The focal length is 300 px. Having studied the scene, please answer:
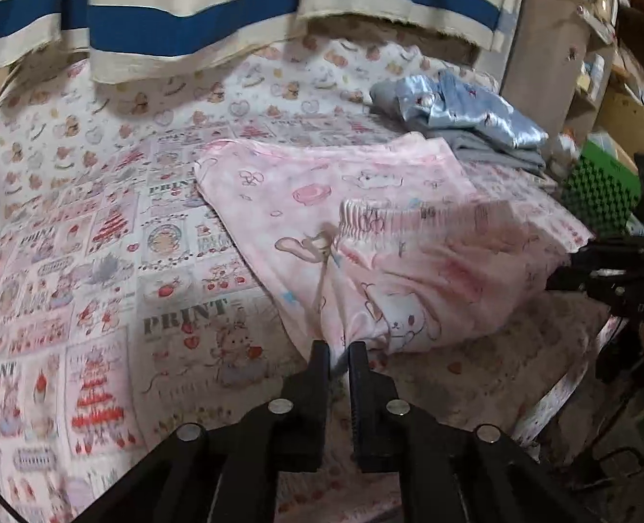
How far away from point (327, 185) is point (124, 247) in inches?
6.88

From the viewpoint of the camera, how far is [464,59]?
1.737 feet

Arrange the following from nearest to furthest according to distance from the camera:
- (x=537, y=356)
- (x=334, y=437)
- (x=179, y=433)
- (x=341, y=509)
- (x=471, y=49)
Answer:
(x=179, y=433) → (x=341, y=509) → (x=334, y=437) → (x=537, y=356) → (x=471, y=49)

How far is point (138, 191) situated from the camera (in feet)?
0.819

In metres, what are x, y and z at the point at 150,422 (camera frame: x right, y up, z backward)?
(-0.085, -0.077, -0.111)

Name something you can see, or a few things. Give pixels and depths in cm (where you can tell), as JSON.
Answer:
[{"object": "green crate", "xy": [598, 188]}, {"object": "patterned sheet", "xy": [98, 265], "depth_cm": 18.1}, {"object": "blue garment", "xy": [473, 111], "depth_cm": 35.8}, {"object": "striped cloth", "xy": [194, 15]}]

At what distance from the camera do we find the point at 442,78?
41.0cm

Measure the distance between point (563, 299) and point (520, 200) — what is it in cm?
17.6

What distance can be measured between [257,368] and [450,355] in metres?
0.114

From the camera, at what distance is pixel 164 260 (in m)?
0.185

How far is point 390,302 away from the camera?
141 millimetres

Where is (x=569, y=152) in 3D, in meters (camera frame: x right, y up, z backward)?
(0.629, 0.292, -0.520)

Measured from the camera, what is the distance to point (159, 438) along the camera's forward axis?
0.107 metres

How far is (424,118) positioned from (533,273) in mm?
315

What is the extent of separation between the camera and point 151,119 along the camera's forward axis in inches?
14.92

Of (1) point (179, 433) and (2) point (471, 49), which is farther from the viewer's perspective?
(2) point (471, 49)

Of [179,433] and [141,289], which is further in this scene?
[141,289]

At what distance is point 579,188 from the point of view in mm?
445
